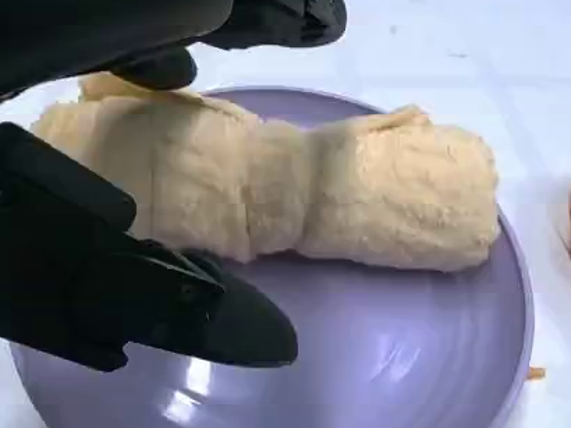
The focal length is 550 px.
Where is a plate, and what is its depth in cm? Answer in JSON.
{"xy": [387, 384], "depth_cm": 19.6}
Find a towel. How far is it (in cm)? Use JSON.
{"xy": [346, 193], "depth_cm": 19.8}
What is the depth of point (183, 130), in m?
0.200
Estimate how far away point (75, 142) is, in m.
0.201
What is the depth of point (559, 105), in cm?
31.3
